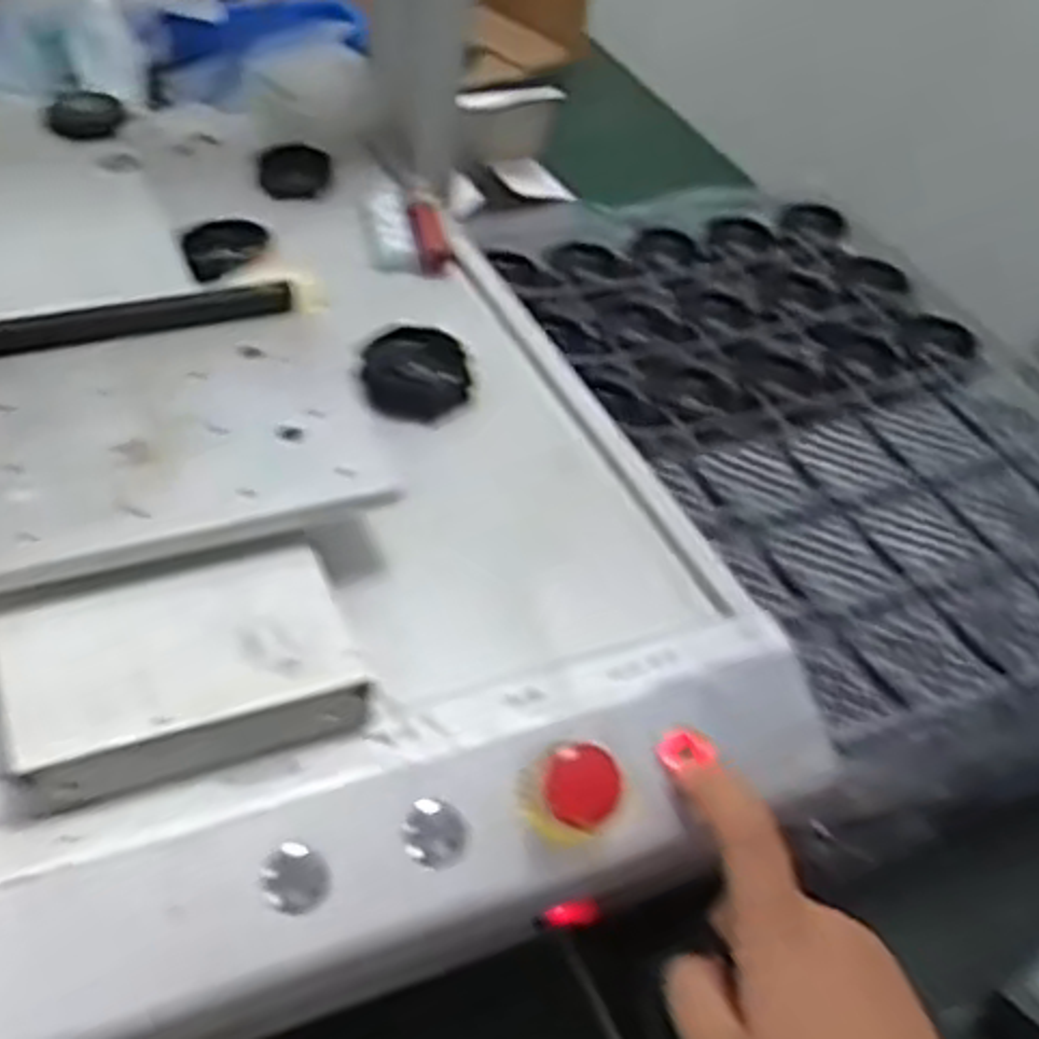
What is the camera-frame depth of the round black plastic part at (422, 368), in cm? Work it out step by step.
Opposite edges: (359, 375), (471, 375)
Real size parallel to the image plane: about 5.4 cm
Size in the image = 471 - 359 = 112 px
Focal length: about 1200 px
Distance from the camera = focal length * real size / size in the image = 1200 * 5.4 / 112 = 57.9 cm
